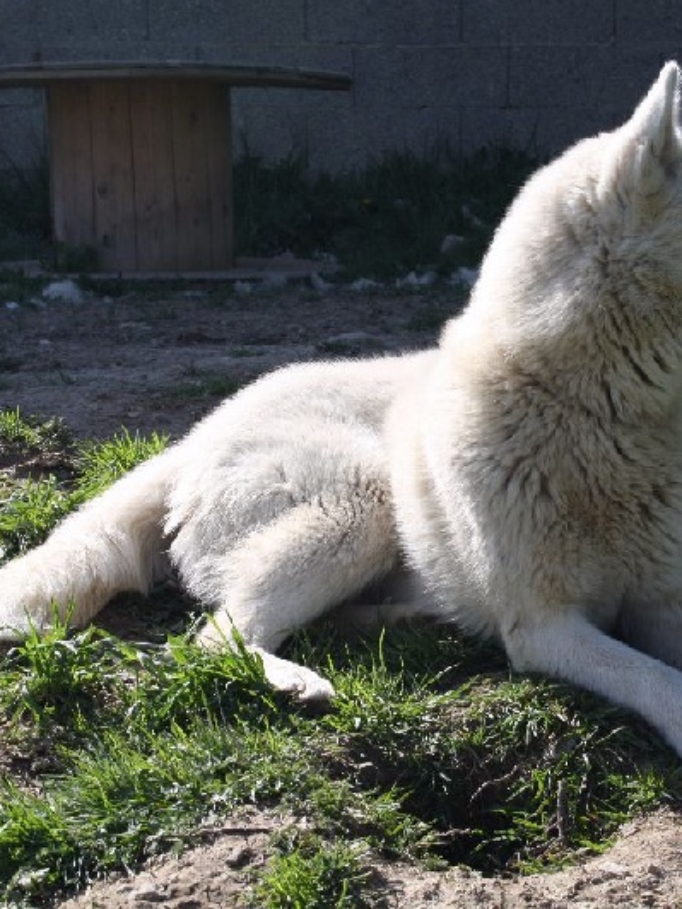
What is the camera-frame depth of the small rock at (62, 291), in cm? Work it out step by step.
Edge pixels: (41, 291), (82, 294)
Real span parallel to the image plane ≈ 22.9 cm
Span in the image = √((82 - 41)² + (294 - 291)²) = 41 px
Focal length ≈ 1400 px
Depth = focal length × real span / span in the image = 1400 × 22.9 / 41 = 782.0 cm
